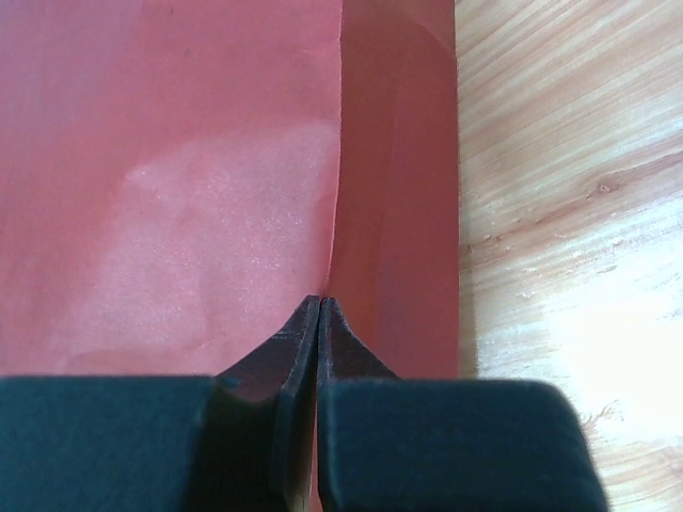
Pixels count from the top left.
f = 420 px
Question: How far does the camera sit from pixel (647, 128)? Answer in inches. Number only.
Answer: 7.3

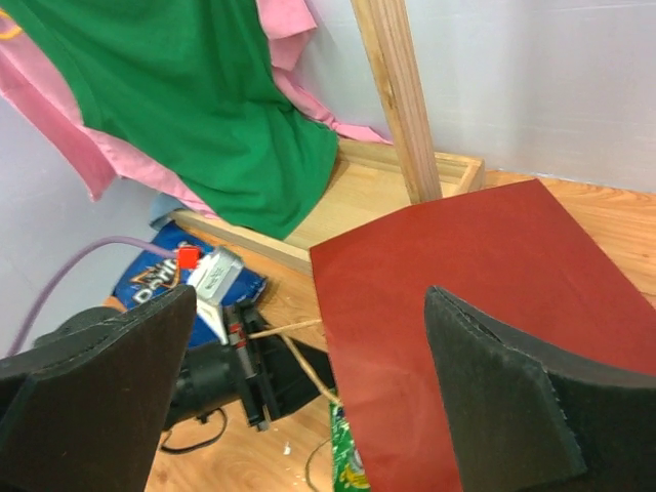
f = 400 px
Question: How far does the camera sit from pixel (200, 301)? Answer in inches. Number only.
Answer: 12.3

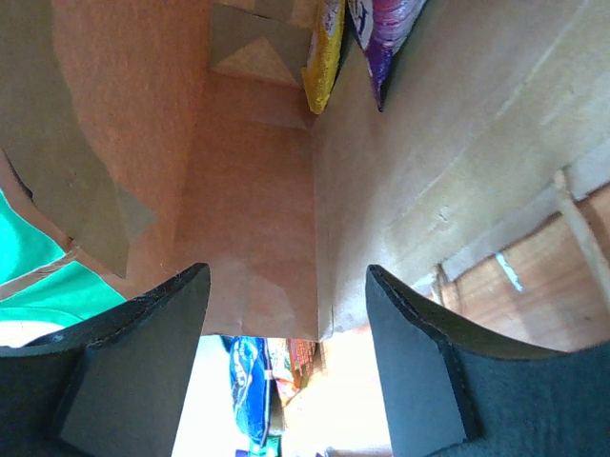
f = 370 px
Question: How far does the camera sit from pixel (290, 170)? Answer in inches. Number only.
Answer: 13.4

